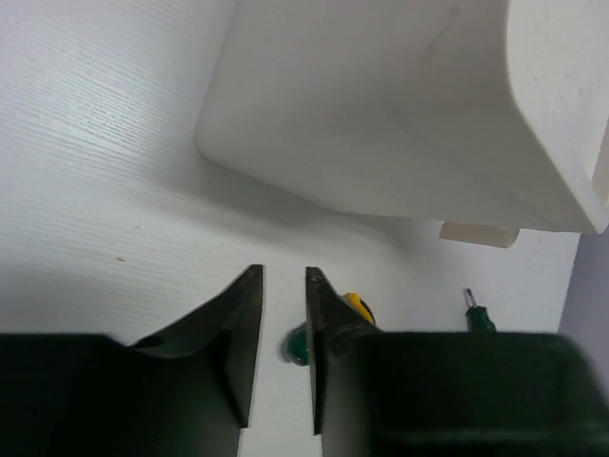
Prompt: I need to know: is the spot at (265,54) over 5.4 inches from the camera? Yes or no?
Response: yes

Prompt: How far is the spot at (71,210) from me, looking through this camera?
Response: about 11.4 inches

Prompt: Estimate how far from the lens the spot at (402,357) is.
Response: about 1.3 inches

